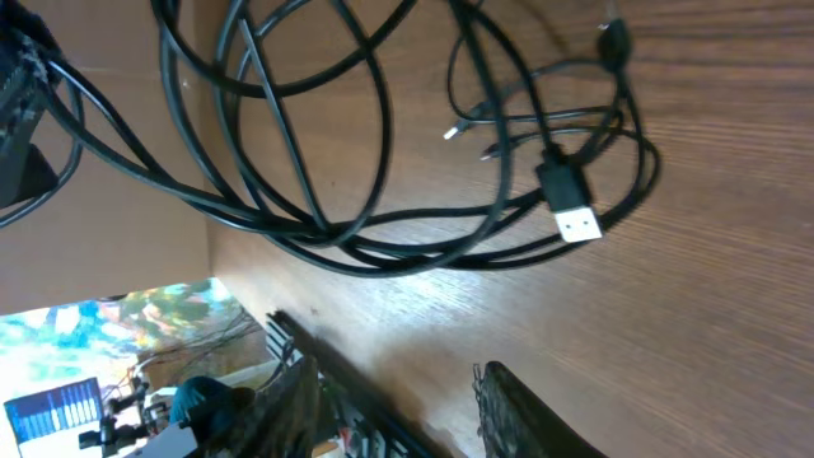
Operator: how much up/down does the arm need to go, in the gripper's own frame, to face the USB plug at pixel column 566, row 191 straight on
Robot: 0.022 meters up in the tool frame.
Operator: How far forward along the gripper's axis does the USB plug at pixel column 566, row 191 sit relative to the gripper's fingertips?
Robot: Around 0.066 meters to go.
Operator: Is the USB plug at pixel column 566, row 191 further left than the gripper is? Return a boolean.
Robot: false
